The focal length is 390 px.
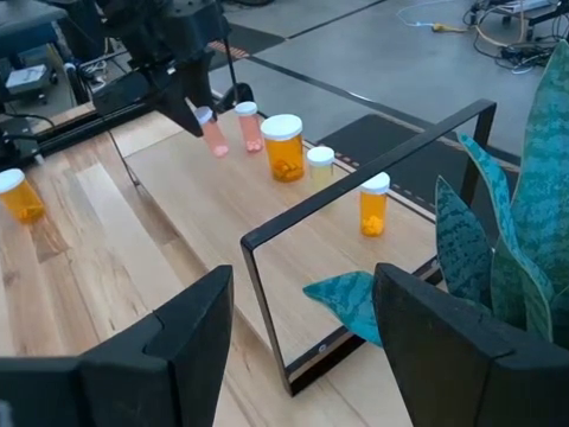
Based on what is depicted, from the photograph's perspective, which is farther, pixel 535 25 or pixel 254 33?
pixel 254 33

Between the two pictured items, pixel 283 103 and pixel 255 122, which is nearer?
pixel 255 122

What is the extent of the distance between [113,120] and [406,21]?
352.6cm

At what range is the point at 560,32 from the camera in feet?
8.96

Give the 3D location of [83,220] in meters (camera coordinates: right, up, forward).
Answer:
(-0.281, -0.009, 0.523)

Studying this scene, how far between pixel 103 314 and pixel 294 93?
255.5 cm

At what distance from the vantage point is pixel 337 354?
328mm

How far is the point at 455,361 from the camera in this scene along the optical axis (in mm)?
67

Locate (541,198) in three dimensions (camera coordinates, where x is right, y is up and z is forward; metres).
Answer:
(0.132, 0.008, 0.202)

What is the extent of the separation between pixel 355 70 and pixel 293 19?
5.276 feet

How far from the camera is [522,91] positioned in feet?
7.62

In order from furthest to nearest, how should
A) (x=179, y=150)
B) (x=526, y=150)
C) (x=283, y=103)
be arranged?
(x=283, y=103) > (x=179, y=150) > (x=526, y=150)

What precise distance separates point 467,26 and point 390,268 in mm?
3765

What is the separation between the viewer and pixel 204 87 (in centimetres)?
43.5

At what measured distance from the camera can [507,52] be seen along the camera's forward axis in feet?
8.87

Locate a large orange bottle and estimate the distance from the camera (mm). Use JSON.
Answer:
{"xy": [283, 145], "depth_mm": 414}

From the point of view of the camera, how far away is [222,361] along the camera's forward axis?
0.09 m

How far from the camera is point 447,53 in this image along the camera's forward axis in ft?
9.46
